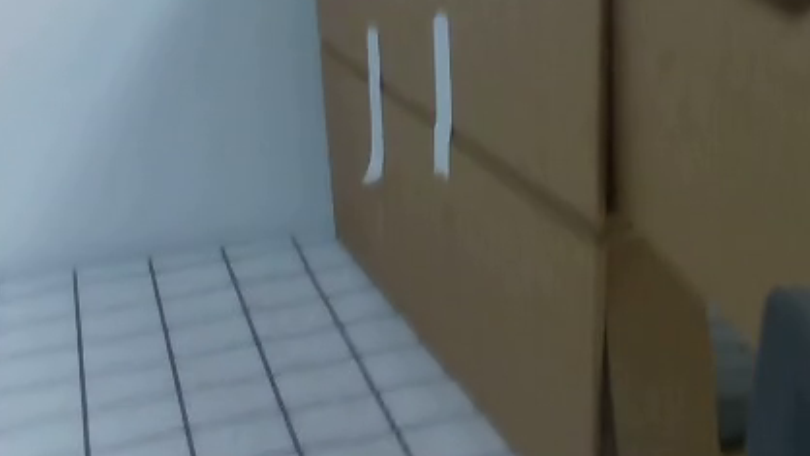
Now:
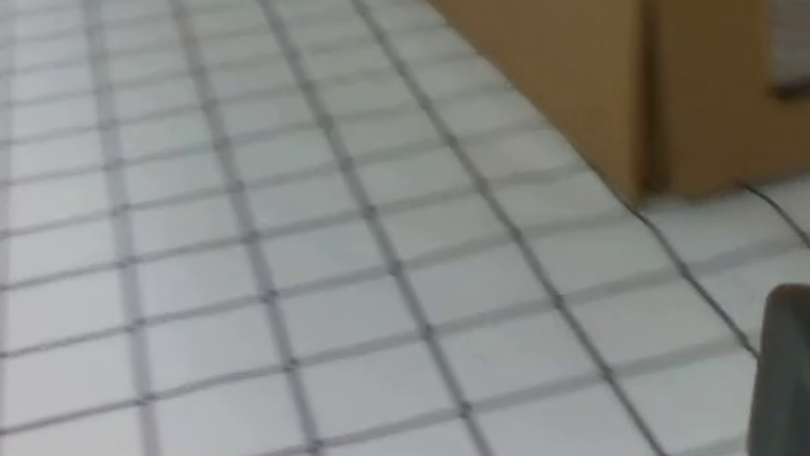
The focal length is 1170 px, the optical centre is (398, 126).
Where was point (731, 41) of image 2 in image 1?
[675, 395]
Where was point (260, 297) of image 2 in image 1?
out of view
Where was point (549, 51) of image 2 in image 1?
[511, 388]
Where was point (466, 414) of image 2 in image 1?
out of view
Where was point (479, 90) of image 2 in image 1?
[448, 416]
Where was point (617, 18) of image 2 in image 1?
[569, 372]
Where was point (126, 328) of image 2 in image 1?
out of view
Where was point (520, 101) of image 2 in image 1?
[486, 430]
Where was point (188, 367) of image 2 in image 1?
out of view
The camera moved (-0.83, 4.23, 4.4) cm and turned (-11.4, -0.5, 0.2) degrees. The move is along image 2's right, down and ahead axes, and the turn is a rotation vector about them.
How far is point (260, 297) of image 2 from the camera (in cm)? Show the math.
Match in image 1: out of view, so can't triangulate
Depth ≈ 42.4 cm
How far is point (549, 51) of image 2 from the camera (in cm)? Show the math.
Match in image 1: (511, 388)
Lens distortion: small
Corrected for the turn = (511, 388) rotated by (11.4, 0.5, -0.2) degrees = (519, 151)
Shift in y = 151 − 51 = 100 px
Pixels from centre = 151 − 126 = 25 px
Depth = (focal length × move down − pixels from centre × move ahead) ÷ shift = (1170 × 4.23 − 25 × 4.4) ÷ 100 = (4949.1 − 110) ÷ 100 = 4839.1 ÷ 100 = 48.4 cm
